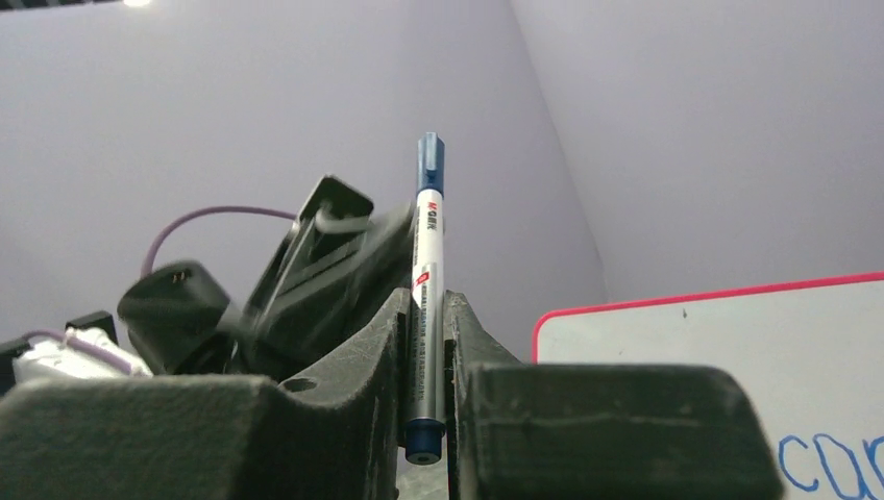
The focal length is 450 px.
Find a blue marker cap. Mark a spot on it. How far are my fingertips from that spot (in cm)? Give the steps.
Where the fingertips would meet: pixel (432, 304), depth ≈ 14.9 cm
Blue marker cap: pixel (424, 429), depth ≈ 10.2 cm
Ahead = object depth − fingertip depth = 10.2 − 14.9 = -4.7 cm
Right of the fingertips ≈ 0.0 cm
Down from the fingertips ≈ 2.2 cm
Total distance = √(ahead² + right² + down²) = √((-4.7)² + 0.0² + 2.2²) = 5.2 cm
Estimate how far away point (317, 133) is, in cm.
75.6
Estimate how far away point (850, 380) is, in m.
0.288
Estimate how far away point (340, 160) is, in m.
0.767
